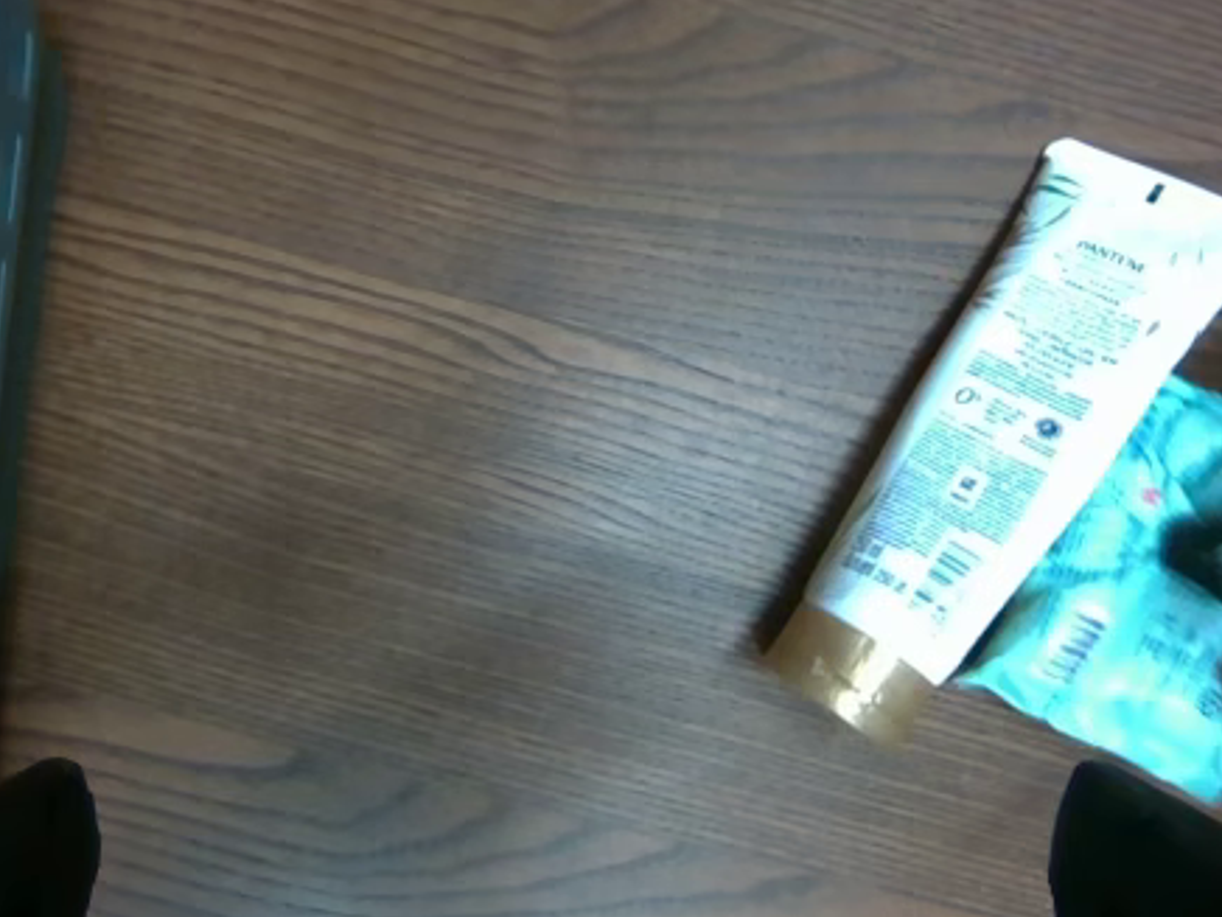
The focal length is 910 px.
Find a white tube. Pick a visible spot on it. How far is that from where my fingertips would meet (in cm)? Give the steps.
Where the fingertips would meet: pixel (549, 814), depth ≈ 9.5 cm
White tube: pixel (1130, 253), depth ≈ 28.9 cm
Forward = object depth - fingertip depth = 28.9 - 9.5 = 19.4 cm
Right of the fingertips ≈ 18.4 cm
Down from the fingertips ≈ -11.0 cm
Straight-line distance = √(forward² + right² + down²) = √(19.4² + 18.4² + (-11.0)²) = 28.9 cm
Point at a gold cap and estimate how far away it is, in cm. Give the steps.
Pixel: (850, 674)
Edge pixels: (782, 631), (915, 715)
Apparent size = √((915 - 782)² + (715 - 631)²) = 157 px
Real size ≈ 4.6 cm
Depth = focal length × real size / apparent size = 910 × 4.6 / 157 = 26.7 cm
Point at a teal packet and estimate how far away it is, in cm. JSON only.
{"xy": [1111, 640], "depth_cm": 28.7}
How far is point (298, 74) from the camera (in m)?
0.310
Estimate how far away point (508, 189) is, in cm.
31.2
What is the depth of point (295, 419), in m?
0.309
